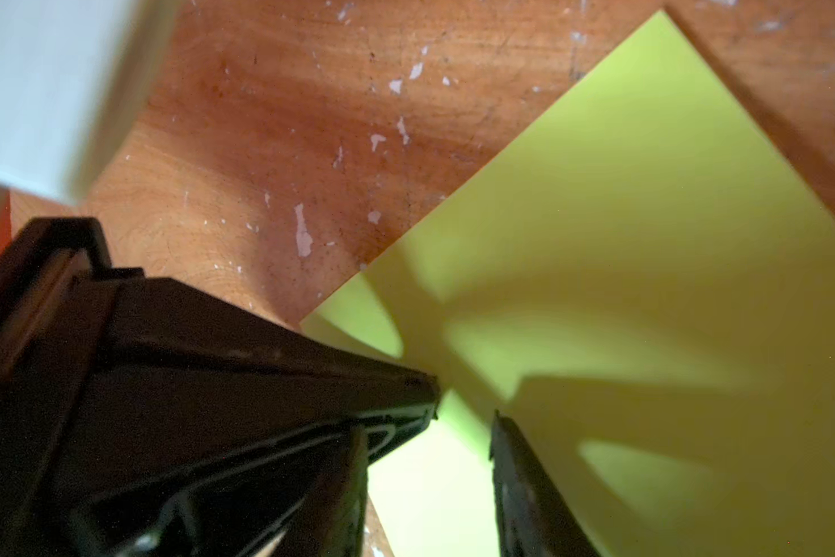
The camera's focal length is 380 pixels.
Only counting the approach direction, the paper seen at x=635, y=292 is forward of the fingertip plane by 8mm.
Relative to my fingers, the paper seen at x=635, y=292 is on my right.
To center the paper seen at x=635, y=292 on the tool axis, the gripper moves 45mm to the right and 37mm up.
